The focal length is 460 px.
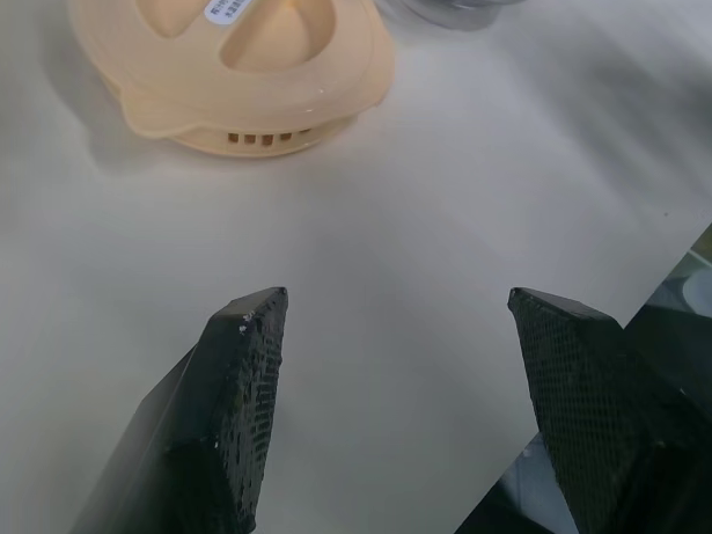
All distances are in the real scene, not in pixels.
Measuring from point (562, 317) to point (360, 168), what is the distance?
0.471 ft

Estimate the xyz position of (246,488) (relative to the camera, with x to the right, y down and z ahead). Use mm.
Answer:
(-16, 33, 66)

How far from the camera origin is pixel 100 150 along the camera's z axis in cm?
17.6

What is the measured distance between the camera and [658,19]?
33.4 cm

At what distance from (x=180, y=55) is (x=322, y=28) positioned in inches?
2.78

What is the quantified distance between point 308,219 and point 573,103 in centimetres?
18.4

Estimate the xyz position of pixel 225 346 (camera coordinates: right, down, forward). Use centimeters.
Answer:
(-1.9, 1.2, 6.7)

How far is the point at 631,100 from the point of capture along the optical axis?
0.282 meters

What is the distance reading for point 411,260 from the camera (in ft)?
0.630

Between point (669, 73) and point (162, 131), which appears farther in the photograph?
point (669, 73)

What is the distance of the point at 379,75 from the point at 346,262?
0.091 metres

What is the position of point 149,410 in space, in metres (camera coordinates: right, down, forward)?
(-0.028, 0.020, 0.062)

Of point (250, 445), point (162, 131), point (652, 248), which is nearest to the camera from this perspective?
point (250, 445)

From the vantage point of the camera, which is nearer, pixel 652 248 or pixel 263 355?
pixel 263 355

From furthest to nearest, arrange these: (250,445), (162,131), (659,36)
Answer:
(659,36)
(162,131)
(250,445)

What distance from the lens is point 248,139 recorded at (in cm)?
18.4

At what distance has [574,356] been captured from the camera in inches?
2.87

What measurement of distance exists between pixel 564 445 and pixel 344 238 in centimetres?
12.6

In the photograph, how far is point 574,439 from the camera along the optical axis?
0.074 m

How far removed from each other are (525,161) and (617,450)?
0.199 m

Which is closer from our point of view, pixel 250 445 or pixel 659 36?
pixel 250 445

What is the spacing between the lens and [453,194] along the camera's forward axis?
0.215 m

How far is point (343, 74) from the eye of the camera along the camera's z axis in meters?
0.199
